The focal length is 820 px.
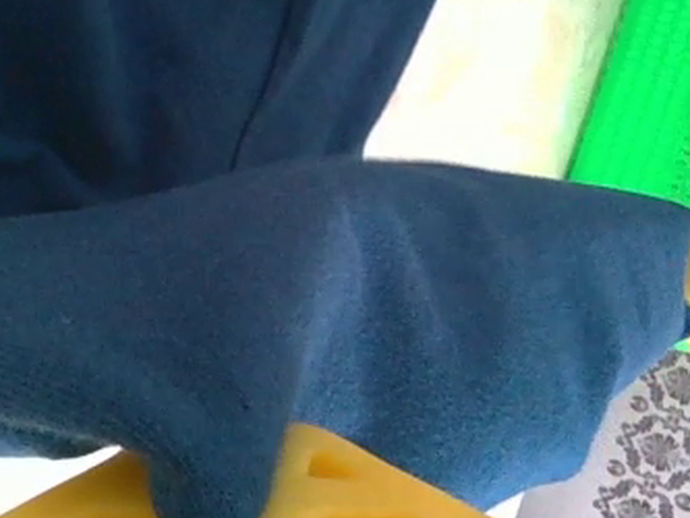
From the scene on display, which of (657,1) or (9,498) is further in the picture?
(657,1)

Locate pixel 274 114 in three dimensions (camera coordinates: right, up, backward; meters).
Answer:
(-0.024, 0.050, -0.277)

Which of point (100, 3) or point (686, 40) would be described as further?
point (686, 40)

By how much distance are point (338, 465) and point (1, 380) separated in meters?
0.035

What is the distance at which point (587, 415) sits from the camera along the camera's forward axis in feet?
0.578

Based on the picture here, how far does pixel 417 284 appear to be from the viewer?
14.4 cm

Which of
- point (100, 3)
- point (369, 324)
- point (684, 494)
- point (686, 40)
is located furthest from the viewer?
point (684, 494)

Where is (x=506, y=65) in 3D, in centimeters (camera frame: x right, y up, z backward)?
(8.5, 10.3, -43.6)

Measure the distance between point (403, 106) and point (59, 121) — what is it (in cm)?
19.5

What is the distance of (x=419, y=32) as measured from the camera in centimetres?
33.8

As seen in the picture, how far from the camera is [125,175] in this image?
0.230 metres

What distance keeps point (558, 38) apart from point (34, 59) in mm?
356

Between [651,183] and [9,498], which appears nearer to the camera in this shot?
[9,498]

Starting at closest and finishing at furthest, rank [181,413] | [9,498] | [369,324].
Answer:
[181,413]
[369,324]
[9,498]

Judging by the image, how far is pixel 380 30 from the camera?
326mm

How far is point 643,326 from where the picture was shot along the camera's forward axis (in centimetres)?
20.3

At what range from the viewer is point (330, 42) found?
0.984 ft

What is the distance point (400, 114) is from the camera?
37.0cm

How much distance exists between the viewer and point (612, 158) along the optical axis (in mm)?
527

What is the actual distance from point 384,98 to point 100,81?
15.3cm

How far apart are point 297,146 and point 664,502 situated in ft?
1.871

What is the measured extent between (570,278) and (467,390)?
45mm

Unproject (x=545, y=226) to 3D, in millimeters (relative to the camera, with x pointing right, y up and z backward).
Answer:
(43, 7, -182)
